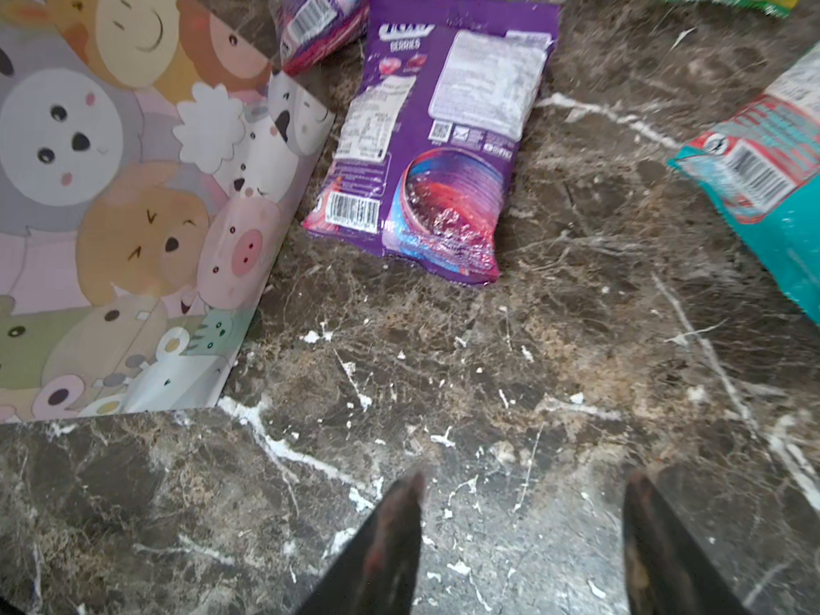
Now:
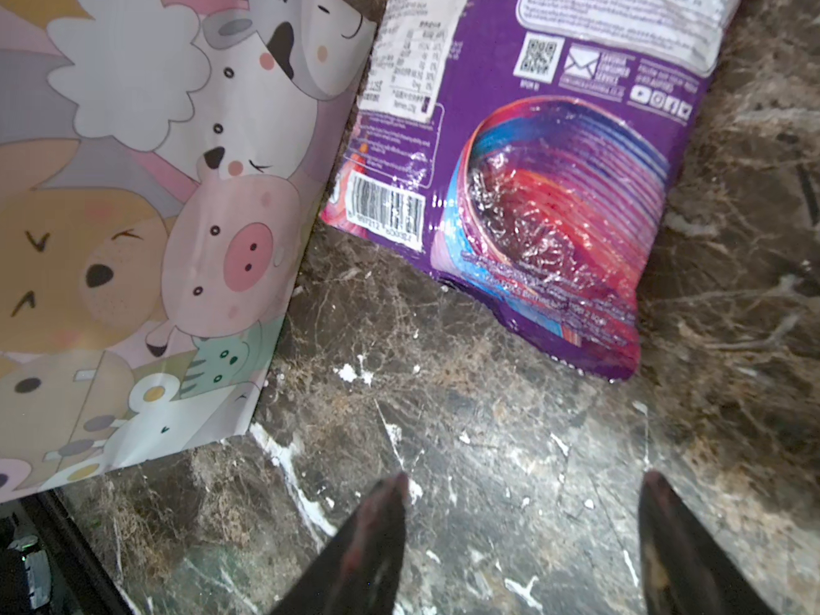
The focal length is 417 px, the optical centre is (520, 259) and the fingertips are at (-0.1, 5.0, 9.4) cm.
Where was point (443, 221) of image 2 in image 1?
[390, 214]
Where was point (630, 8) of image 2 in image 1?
[481, 111]
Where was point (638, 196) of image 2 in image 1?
[491, 192]
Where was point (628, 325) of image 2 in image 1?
[491, 256]
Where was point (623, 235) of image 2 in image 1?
[485, 210]
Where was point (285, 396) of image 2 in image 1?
[254, 368]
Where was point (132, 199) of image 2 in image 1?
[196, 201]
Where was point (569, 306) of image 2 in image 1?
[461, 252]
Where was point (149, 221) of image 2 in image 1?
[201, 216]
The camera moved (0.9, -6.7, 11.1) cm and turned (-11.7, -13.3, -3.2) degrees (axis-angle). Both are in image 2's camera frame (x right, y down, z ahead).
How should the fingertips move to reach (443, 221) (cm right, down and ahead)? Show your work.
Same point in image 1: (390, 214)
Lens distortion: small
Corrected for the turn = (390, 214) rotated by (11.7, 13.3, 3.2) degrees = (493, 124)
Shift in y = 124 − 221 = -97 px
Pixels from centre = 124 − 259 = -135 px
Depth = (focal length × move down − pixels from centre × move ahead) / shift = (417 × (-6.7) − (-135) × 11.1) / (-97) = (-2793.9 − (-1498.5)) / (-97) = -1295.4 / (-97) = 13.4 cm
Right of the camera = (x − centre x) × depth / focal length = (443 − 520) × 13.4 / 417 = -2.5 cm
Down from the camera = (y − centre y) × depth / focal length = (221 − 259) × 13.4 / 417 = -1.2 cm
Offset = (right, down, depth) − fingertips = (-2.5, -1.2, 13.4) − (-0.1, 5.0, 9.4) = (-2.4, -6.2, 4.0) cm
Between the fingers? no
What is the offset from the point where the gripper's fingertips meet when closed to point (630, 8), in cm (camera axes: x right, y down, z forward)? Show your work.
Same point in image 1: (481, 111)
Lens distortion: small
Corrected for the turn = (481, 111) rotated by (11.7, 13.3, 3.2) degrees = (591, 5)
Shift in x = 591 − 630 = -39 px
Pixels from centre = 591 − 520 = 71 px
Depth = (focal length × move right − pixels from centre × move ahead) / shift = (417 × 0.9 − 71 × 11.1) / (-39) = (375.3 − 788.1) / (-39) = -412.8 / (-39) = 10.6 cm
Right of the camera ≈ 2.8 cm
Down from the camera ≈ -6.0 cm
Offset = (right, down, depth) − fingertips = (2.8, -6.0, 10.6) − (-0.1, 5.0, 9.4) = (2.9, -11.0, 1.2) cm
Between the fingers? no
